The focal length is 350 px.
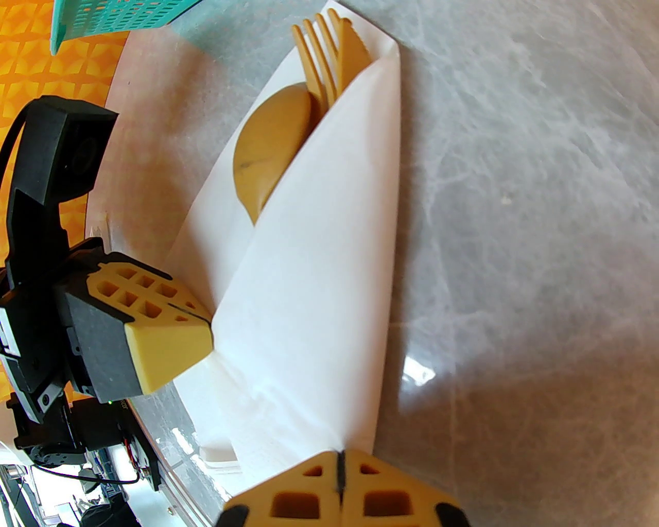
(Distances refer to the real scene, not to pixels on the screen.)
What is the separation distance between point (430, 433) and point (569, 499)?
0.148ft

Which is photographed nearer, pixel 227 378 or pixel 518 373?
pixel 518 373

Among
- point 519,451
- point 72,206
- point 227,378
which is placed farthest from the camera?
point 72,206

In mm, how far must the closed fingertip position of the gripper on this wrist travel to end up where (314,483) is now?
21

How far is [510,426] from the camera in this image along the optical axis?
68mm

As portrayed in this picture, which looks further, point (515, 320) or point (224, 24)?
point (224, 24)

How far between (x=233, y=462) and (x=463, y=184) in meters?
0.152

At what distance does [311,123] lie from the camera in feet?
0.287

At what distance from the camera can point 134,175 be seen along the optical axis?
23.1cm

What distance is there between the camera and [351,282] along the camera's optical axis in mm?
83

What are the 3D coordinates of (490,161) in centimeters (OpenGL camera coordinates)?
(3.5, 2.7, -6.8)

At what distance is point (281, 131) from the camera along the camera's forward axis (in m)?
0.089

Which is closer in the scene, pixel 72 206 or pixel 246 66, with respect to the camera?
pixel 246 66

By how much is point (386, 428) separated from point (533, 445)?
0.043 metres

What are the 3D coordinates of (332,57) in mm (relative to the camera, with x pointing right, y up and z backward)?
(0, 61, -79)

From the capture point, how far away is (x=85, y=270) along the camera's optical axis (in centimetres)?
12.9

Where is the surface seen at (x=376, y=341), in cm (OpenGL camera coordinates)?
(1.1, -1.5, -8.4)

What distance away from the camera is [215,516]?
189 mm

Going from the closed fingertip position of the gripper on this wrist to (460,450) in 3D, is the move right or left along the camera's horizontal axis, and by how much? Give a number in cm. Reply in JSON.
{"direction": "right", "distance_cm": 3.1}

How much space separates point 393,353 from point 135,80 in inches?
13.83

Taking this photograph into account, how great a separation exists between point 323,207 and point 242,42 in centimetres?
11.2

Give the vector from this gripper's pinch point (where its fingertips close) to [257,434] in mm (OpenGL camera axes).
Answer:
(-31, -9, -31)

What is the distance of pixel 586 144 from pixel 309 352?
8.7 centimetres

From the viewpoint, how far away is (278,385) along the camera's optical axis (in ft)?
0.350

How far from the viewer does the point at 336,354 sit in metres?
0.088

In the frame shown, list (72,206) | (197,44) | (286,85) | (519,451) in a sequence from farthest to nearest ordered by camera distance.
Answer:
1. (72,206)
2. (197,44)
3. (286,85)
4. (519,451)

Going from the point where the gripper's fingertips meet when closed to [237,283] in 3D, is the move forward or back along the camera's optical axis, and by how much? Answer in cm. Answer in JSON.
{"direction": "forward", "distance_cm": 2.5}
